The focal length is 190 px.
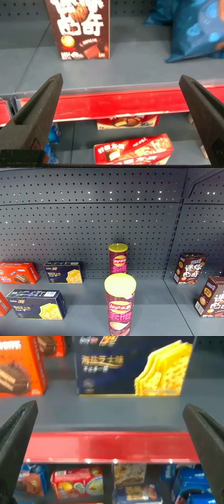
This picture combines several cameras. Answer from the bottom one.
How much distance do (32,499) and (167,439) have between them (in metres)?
0.51

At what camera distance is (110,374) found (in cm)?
27.1

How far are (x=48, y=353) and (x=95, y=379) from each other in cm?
20.6

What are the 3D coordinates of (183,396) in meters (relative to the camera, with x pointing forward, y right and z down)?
(0.299, 0.111, -0.036)

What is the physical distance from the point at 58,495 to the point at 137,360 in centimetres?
48.8

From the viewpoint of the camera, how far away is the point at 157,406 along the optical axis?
10.81 inches

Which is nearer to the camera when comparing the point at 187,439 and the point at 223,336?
the point at 187,439

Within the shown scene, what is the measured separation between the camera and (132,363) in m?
0.26

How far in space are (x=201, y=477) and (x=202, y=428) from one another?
47.5 cm

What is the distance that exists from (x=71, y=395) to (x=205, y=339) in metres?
0.37

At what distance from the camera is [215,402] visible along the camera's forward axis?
289 mm

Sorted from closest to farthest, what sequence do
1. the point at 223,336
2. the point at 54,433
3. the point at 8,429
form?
the point at 8,429 < the point at 54,433 < the point at 223,336

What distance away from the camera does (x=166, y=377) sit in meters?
0.28

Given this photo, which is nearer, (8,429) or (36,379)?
(8,429)

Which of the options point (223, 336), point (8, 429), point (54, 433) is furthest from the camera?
point (223, 336)

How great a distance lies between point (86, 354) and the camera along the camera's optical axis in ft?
0.83

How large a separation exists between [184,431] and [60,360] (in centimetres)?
29.6

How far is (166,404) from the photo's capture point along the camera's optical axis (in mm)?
280

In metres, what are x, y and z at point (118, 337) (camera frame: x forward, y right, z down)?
(0.242, 0.008, -0.106)

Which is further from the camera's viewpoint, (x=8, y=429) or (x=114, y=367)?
(x=114, y=367)

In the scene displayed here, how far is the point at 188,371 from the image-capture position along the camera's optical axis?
375 millimetres

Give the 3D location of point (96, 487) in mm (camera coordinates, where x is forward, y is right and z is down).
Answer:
(574, -50, 208)

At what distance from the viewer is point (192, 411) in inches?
4.73
